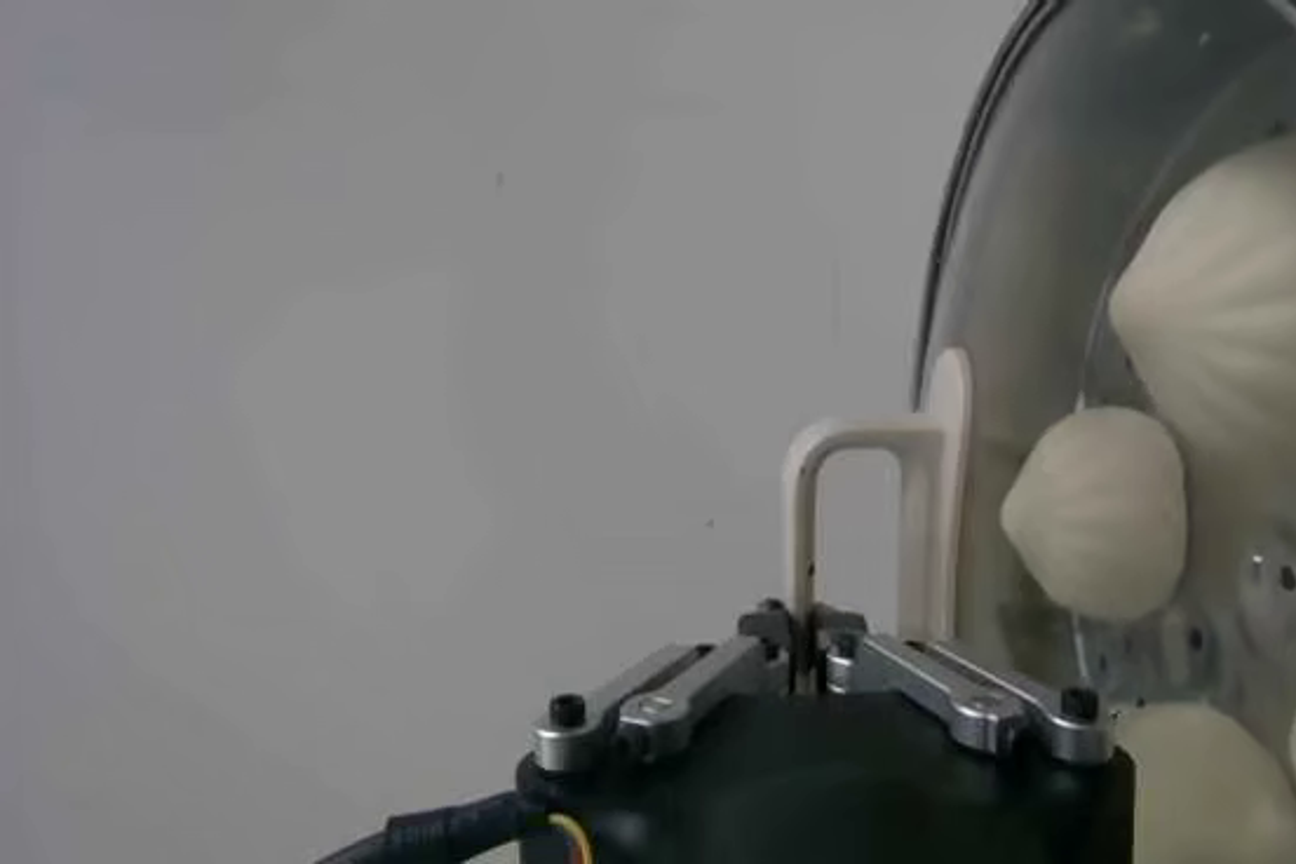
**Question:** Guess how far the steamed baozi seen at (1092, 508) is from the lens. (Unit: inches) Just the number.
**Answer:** 10.1

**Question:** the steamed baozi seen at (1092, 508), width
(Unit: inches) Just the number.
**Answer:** 2.4

